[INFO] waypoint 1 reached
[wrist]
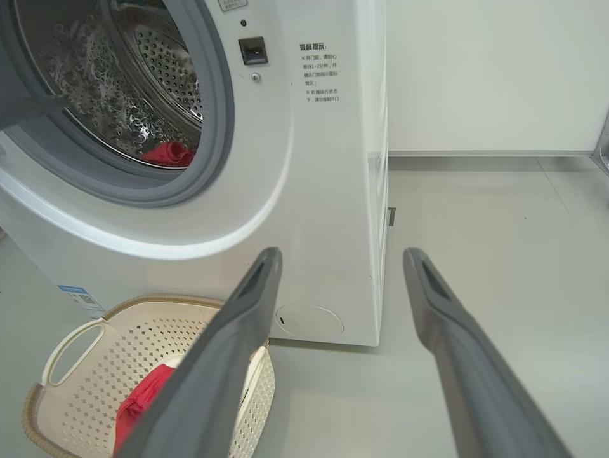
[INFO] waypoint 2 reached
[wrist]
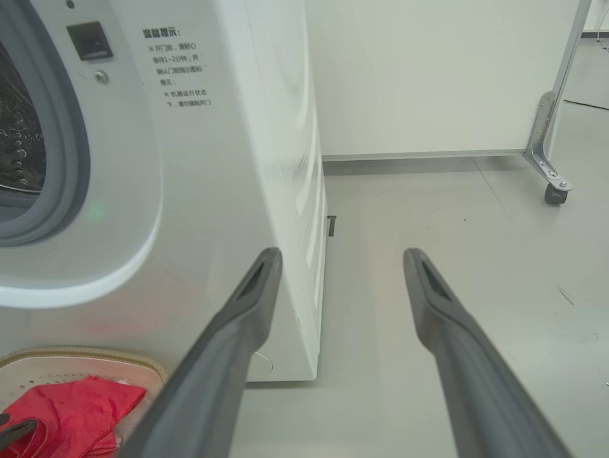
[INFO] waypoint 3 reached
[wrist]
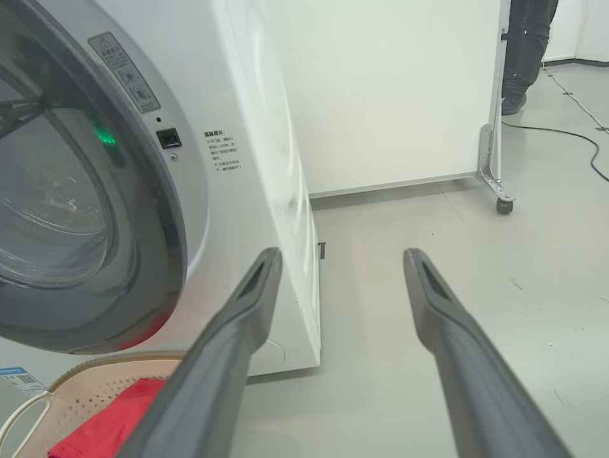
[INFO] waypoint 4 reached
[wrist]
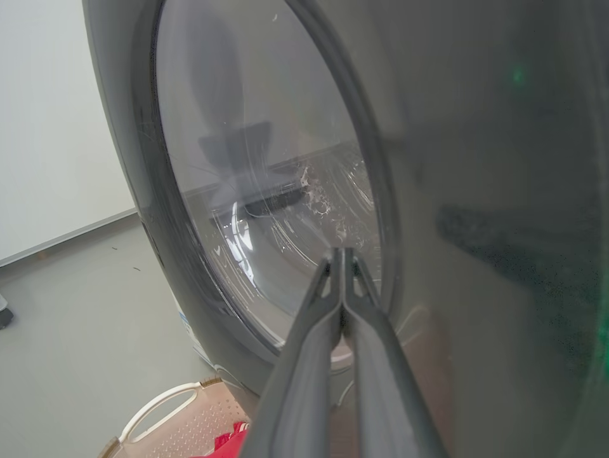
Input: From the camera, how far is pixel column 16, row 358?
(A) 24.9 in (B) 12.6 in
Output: A
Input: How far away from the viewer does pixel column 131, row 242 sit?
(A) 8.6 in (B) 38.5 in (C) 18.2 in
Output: B
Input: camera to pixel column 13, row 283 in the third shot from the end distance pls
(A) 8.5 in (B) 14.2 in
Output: B
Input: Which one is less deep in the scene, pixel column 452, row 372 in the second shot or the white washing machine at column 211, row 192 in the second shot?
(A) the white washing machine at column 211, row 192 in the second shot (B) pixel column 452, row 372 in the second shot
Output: B
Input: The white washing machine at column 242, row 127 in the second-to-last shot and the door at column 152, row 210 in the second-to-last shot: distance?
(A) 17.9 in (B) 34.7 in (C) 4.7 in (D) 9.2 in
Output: C
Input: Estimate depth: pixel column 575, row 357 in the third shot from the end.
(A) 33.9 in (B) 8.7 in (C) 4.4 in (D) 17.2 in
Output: D
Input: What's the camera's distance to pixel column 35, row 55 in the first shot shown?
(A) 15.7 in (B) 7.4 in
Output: A
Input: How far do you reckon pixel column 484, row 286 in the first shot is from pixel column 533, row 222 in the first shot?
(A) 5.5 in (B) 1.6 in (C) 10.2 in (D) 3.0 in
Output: C
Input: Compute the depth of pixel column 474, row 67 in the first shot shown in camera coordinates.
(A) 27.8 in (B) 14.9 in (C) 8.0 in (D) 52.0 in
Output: A
